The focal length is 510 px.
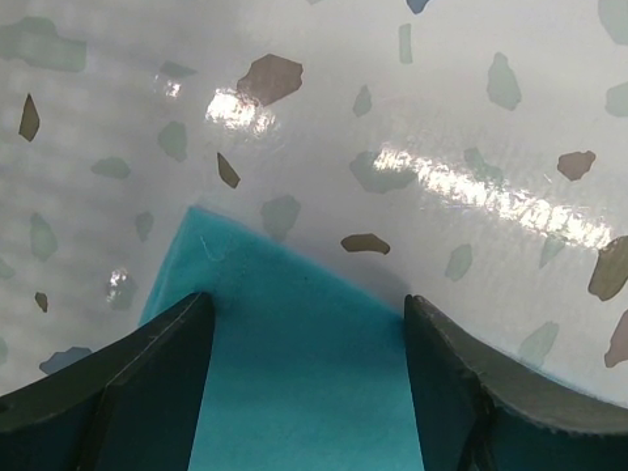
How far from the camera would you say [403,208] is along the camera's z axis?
14.8 cm

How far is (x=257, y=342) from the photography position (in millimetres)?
156

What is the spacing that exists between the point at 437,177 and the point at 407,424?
0.256ft

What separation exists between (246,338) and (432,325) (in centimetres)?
6.4

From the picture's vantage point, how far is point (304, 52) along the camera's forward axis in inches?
5.51

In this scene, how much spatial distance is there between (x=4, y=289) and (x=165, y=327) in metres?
0.073

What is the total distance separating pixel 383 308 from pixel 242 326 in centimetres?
4.3

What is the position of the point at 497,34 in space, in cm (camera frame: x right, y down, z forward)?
(5.1, -5.6, 13.7)

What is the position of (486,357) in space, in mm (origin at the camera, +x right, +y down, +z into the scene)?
(32, 23, 95)

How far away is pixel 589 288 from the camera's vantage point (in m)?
0.151

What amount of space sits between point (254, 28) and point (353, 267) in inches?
2.89

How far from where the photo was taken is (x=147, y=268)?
154 millimetres

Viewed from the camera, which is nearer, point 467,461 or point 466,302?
point 467,461

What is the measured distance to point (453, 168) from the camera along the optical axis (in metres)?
0.145

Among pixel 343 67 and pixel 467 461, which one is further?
pixel 343 67

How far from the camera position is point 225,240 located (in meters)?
0.151

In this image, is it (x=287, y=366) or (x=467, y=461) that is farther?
(x=287, y=366)

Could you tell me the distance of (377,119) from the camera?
0.143 metres

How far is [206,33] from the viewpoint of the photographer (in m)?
0.140

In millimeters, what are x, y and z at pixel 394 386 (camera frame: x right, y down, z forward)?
(25, 47, 158)

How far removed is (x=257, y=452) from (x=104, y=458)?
0.094 metres
